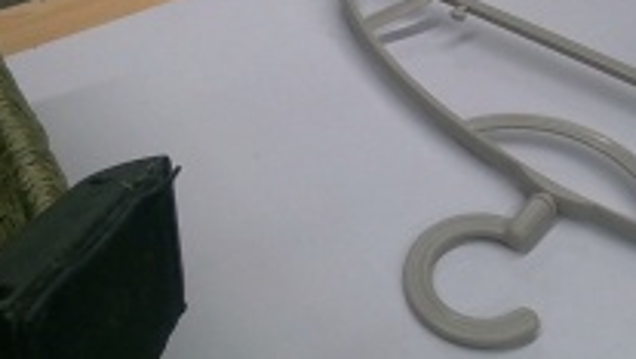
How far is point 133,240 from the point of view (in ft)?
0.276

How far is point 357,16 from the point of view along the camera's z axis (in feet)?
1.315

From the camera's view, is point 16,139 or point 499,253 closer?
point 16,139

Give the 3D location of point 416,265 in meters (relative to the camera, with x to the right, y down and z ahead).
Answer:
(0.042, 0.036, 0.279)

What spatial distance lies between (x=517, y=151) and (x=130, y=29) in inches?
9.83

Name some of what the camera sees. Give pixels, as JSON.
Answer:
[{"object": "hanger", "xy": [536, 204]}]

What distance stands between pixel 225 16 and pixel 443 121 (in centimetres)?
17.1

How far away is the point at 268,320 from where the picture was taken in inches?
10.61

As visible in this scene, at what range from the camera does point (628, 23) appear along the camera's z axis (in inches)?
15.82

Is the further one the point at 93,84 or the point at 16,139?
the point at 93,84

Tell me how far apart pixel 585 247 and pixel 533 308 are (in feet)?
0.137

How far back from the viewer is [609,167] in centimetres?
31.4

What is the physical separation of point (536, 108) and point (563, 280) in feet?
0.370

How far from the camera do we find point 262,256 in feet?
0.959

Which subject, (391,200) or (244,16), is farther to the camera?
(244,16)

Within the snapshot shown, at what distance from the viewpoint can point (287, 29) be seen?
1.361ft

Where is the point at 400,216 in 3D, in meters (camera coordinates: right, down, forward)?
(0.038, 0.017, 0.302)

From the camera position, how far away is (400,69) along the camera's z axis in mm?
366
